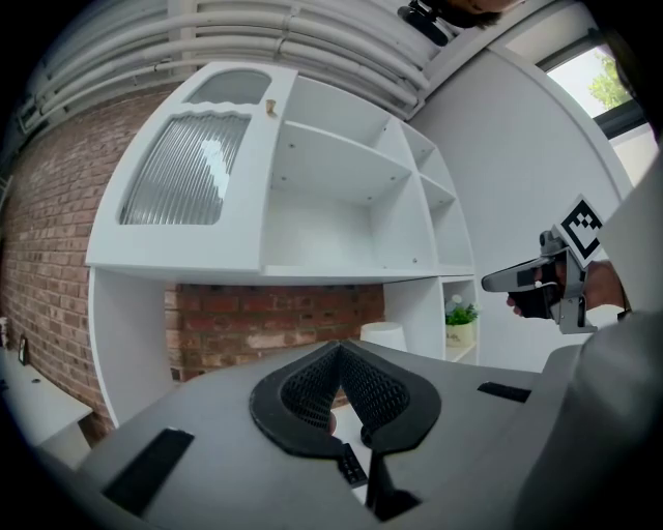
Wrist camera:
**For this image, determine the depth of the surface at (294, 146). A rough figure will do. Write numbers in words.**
thirteen inches

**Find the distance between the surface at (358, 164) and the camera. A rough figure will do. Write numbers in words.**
sixteen inches

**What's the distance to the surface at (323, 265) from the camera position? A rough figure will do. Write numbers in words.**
twenty inches

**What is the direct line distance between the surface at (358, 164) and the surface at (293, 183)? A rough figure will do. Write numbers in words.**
eight inches

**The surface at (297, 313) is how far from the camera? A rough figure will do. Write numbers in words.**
twenty inches

